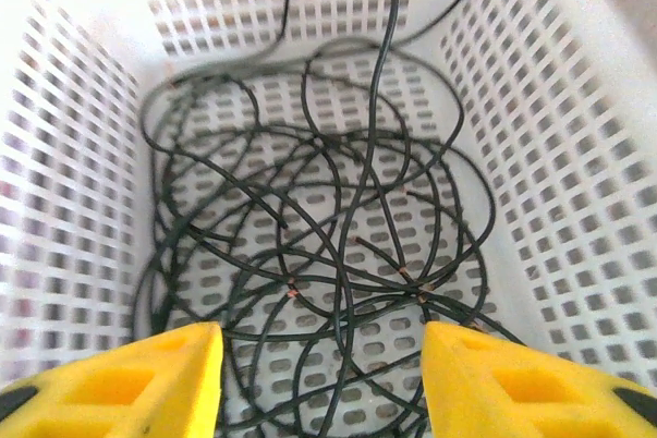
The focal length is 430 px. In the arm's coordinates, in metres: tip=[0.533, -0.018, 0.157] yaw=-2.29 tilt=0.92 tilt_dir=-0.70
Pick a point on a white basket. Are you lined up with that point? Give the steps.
White basket: at (57, 220)
Where the gripper would land, going straight down: (327, 373)
Offset right in the image ≈ -0.111 m
Offset up in the image ≈ 0.053 m
Image right, in the arm's axes = (cos(yaw), sin(yaw)) = (cos(-2.29), sin(-2.29)) = (-0.659, -0.752)
Image up, in the arm's axes = (-sin(yaw), cos(yaw)) = (0.752, -0.659)
Move = offset right * image right + offset up * image up = -0.111 * (-0.659, -0.752) + 0.053 * (0.752, -0.659) = (0.113, 0.049) m
New position = tip + move = (0.533, -0.018) + (0.113, 0.049) = (0.646, 0.031) m
Length of the move = sqrt(0.113^2 + 0.049^2) = 0.123 m
Lined up (within 0.02 m)? 0.123 >= 0.02, so no
